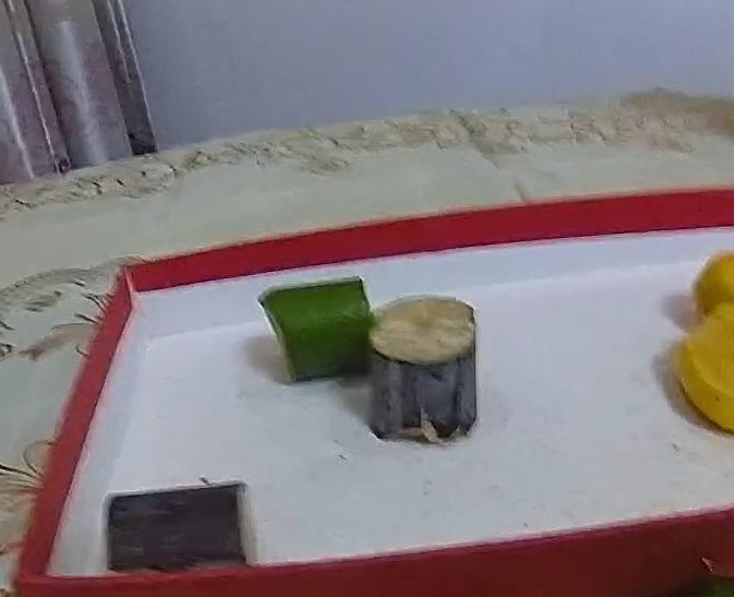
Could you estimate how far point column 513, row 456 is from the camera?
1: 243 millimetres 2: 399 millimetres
1
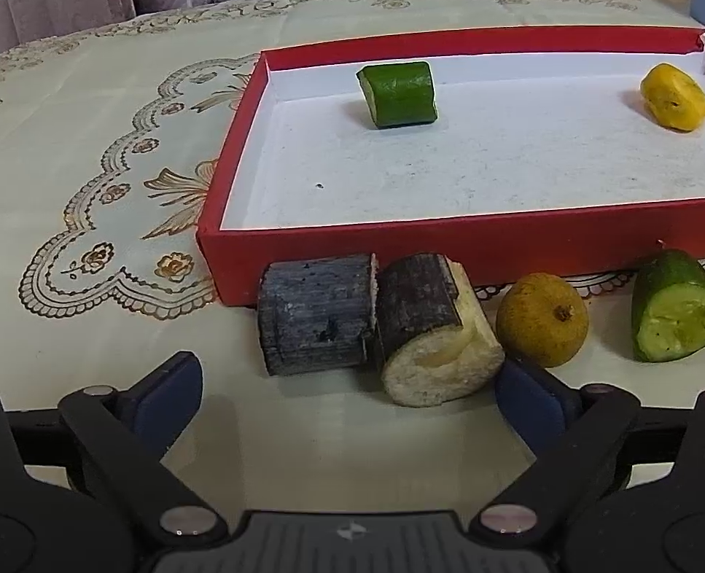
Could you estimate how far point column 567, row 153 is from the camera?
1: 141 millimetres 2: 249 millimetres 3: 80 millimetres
2
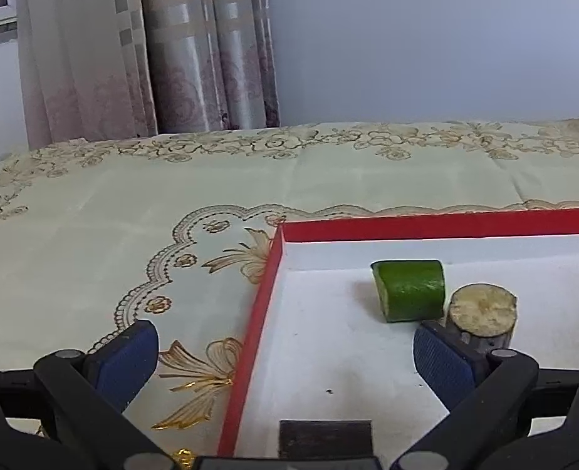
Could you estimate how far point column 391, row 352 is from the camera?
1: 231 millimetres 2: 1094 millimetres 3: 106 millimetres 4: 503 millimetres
1
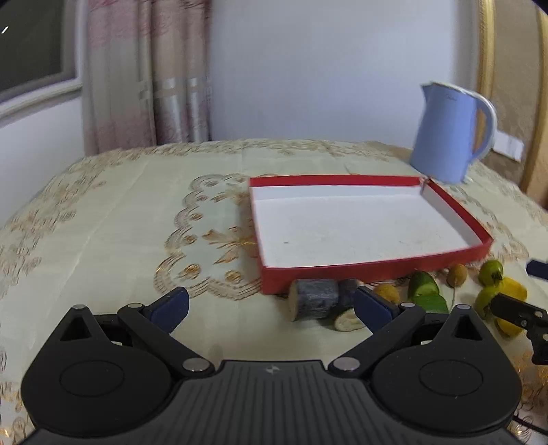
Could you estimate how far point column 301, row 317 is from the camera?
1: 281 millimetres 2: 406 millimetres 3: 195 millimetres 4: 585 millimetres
3
